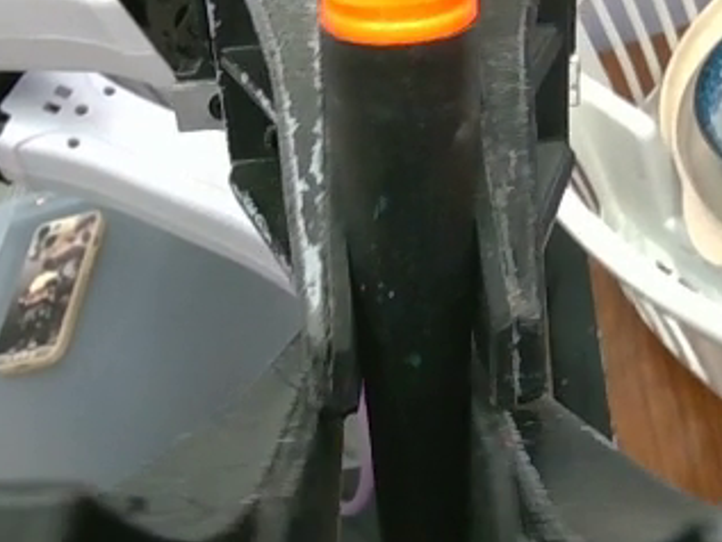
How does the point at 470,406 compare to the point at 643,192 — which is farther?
the point at 643,192

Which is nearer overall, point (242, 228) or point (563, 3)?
point (563, 3)

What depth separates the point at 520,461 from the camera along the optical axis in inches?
3.39

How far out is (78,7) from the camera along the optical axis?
31.7 cm

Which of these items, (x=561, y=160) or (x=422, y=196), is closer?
(x=422, y=196)

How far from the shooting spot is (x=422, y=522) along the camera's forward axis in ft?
0.391

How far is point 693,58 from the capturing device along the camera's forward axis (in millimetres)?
548

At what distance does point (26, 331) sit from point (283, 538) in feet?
2.371

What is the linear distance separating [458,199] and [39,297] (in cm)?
73.7

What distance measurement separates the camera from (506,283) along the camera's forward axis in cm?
9.8

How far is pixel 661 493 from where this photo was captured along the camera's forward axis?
0.077m

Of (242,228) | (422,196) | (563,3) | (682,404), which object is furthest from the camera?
(682,404)

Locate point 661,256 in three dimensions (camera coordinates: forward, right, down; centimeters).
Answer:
(52.9, 18.0, -0.9)

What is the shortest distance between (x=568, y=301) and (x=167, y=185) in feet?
0.849

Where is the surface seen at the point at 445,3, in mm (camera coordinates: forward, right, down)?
(83, 8, -25)

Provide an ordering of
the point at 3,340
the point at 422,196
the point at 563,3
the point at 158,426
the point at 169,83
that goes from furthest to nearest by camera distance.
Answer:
the point at 3,340
the point at 158,426
the point at 169,83
the point at 563,3
the point at 422,196

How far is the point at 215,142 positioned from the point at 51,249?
1.365ft

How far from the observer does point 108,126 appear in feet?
1.470

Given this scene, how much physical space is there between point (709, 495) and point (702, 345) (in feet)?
0.319

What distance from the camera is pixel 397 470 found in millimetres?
115

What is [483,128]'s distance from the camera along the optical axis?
105mm

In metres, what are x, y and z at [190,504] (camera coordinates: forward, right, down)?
(0.075, -0.014, 0.019)

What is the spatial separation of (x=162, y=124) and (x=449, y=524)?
0.366 metres
